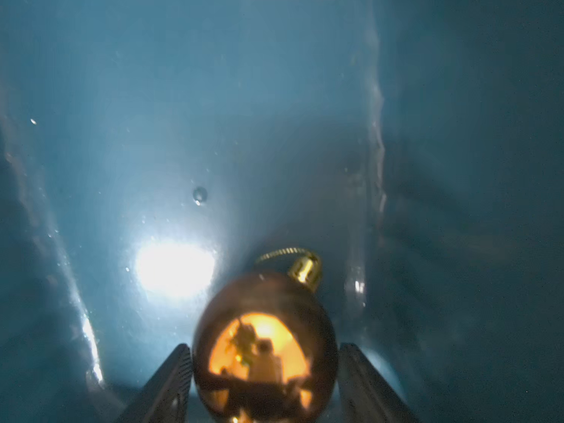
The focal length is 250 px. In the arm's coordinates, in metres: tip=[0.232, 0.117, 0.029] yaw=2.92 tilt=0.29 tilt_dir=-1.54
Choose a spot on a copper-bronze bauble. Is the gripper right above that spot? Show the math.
Copper-bronze bauble: pixel (265, 303)
Where the gripper would land: (265, 355)
Gap right in the picture ≈ 0.000 m
Gap up in the picture ≈ 0.023 m
Picture right, in the arm's axes = (cos(yaw), sin(yaw)) = (cos(2.92), sin(2.92)) = (-0.976, 0.220)
Picture up, in the arm's axes = (-sin(yaw), cos(yaw)) = (-0.220, -0.976)
Move = gap right * picture right + gap up * picture up = 0.000 * (-0.976, 0.220) + 0.023 * (-0.220, -0.976) = (-0.005, -0.022) m
New position = tip + move = (0.232, 0.117) + (-0.005, -0.022) = (0.227, 0.095) m
Length of the move = sqrt((-0.005)^2 + (-0.022)^2) = 0.023 m
Lined up (within 0.02 m)? 0.023 >= 0.02, so no
